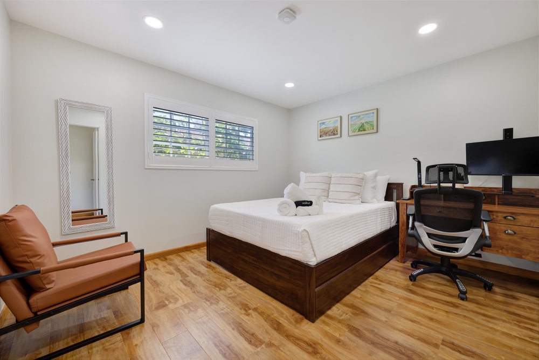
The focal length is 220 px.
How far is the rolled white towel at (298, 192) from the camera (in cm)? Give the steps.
Edges: (290, 183), (312, 200)
Actual size ≈ 28.8 cm
Apparent size = √((312 - 290)² + (200 - 183)²) = 28 px
Distance = focal length × actual size / apparent size = 220 × 28.8 / 28 = 226.3 cm
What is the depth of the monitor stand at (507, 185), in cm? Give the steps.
Edges: (507, 175), (507, 194)
Actual size ≈ 20.1 cm
Apparent size = 194 - 175 = 19 px
Distance = focal length × actual size / apparent size = 220 × 20.1 / 19 = 232.7 cm
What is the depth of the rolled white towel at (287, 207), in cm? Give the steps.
Edges: (276, 207), (296, 207)
Actual size ≈ 19.1 cm
Apparent size = 296 - 276 = 20 px
Distance = focal length × actual size / apparent size = 220 × 19.1 / 20 = 210.1 cm
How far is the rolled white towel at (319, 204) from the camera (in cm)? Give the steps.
Edges: (319, 195), (318, 214)
Actual size ≈ 20.7 cm
Apparent size = √((319 - 318)² + (214 - 195)²) = 19 px
Distance = focal length × actual size / apparent size = 220 × 20.7 / 19 = 239.7 cm
